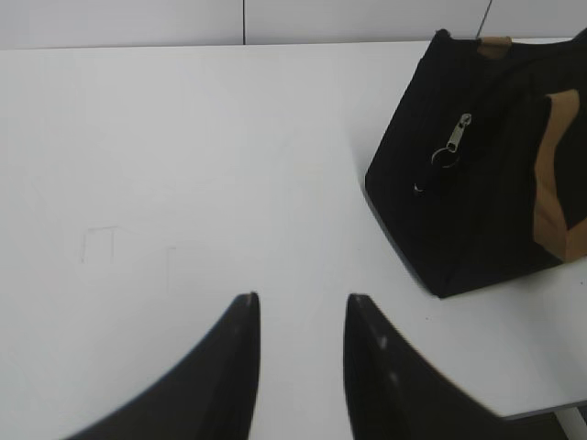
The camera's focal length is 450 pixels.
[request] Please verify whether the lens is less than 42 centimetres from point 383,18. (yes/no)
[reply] No
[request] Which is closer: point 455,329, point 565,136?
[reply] Point 565,136
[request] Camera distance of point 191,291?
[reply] Approximately 39.9 centimetres
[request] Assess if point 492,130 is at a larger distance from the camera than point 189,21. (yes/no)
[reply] No
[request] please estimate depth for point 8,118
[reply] Approximately 55.5 centimetres
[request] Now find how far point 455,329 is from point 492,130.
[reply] Approximately 17.3 centimetres
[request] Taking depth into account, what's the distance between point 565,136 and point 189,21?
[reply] Approximately 54.7 centimetres
